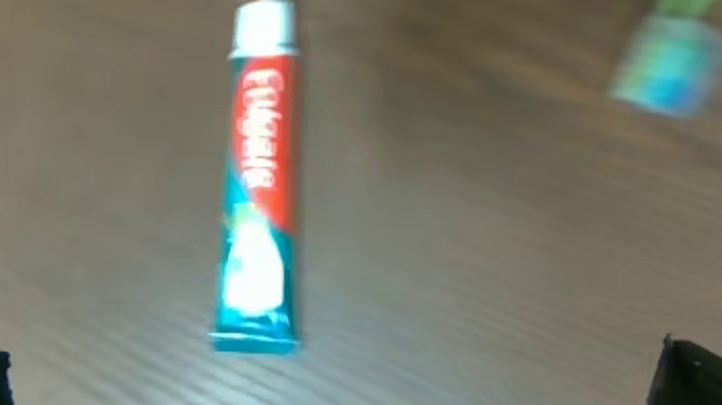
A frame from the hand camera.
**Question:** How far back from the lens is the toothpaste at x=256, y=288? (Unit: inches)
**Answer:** Estimated at 10.7 inches.

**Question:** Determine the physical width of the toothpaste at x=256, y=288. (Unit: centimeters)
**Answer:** My estimate is 2.8 centimeters.

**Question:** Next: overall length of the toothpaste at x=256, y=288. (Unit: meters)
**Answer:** It's about 0.144 meters long.

